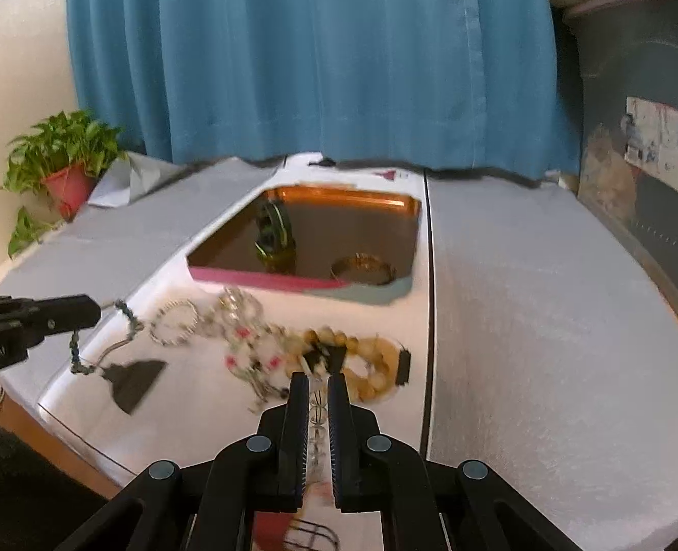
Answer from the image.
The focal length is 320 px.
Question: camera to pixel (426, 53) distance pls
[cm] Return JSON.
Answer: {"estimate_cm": 44.4}

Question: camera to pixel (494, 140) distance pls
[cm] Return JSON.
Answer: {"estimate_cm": 53.6}

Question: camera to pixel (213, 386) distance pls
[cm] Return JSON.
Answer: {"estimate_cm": 20.4}

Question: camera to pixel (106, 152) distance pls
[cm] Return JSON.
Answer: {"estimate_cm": 55.5}

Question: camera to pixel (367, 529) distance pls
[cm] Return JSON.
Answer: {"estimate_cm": 12.2}

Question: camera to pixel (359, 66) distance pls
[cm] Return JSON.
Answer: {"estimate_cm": 50.7}

